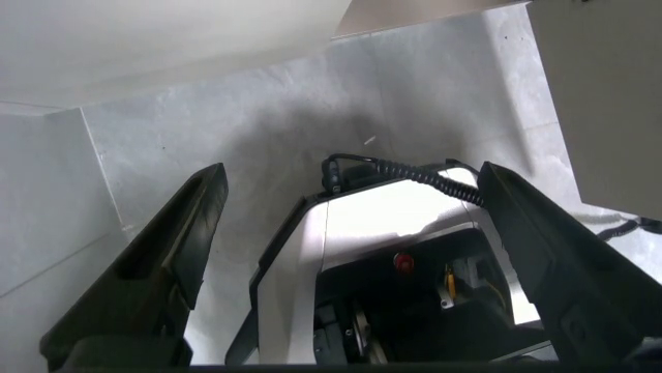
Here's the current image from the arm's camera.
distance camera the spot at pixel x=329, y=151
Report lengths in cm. 70.4 cm
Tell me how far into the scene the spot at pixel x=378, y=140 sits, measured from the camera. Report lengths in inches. 28.2 in
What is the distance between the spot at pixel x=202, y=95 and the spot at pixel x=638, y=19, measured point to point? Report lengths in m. 0.694 m
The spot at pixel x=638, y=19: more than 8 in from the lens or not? yes
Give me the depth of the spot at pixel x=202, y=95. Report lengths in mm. 644 mm
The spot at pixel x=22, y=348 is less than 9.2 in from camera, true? no
